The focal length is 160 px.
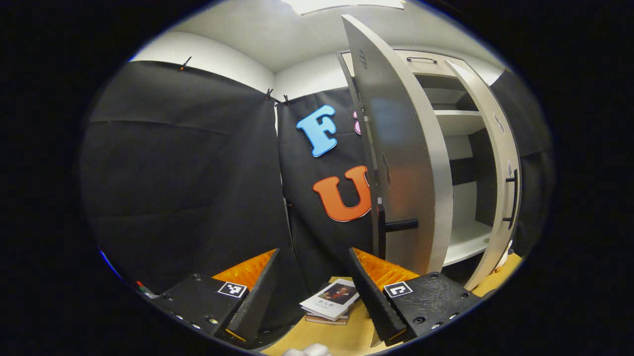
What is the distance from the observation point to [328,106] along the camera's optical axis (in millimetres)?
913

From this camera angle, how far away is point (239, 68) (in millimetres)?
1041

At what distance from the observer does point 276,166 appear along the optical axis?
94.1 cm

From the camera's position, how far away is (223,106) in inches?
23.53

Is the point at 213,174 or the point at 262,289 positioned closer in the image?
the point at 262,289

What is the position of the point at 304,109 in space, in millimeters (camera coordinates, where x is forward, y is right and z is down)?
(964, -84, -539)

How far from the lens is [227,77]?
22.82 inches

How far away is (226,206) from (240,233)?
165 millimetres

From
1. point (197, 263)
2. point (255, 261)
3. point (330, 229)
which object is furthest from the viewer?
point (330, 229)

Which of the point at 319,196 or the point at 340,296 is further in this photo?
the point at 319,196

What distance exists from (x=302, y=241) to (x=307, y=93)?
1491mm

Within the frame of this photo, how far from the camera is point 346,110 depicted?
889 millimetres

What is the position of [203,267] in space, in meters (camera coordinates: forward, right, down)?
(0.427, -0.470, 0.415)

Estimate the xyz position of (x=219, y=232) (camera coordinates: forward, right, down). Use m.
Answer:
(0.550, -0.421, 0.259)

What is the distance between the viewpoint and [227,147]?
639 mm

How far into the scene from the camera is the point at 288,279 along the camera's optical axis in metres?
0.845

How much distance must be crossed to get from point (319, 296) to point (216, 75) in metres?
1.278

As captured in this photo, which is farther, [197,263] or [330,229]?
[330,229]

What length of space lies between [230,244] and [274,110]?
0.983 metres

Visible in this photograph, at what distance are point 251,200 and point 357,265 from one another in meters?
0.734

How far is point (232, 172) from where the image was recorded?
0.658 meters

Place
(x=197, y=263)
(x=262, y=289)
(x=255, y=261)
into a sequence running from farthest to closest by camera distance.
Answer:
(x=197, y=263) → (x=255, y=261) → (x=262, y=289)

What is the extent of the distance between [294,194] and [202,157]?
1.962ft
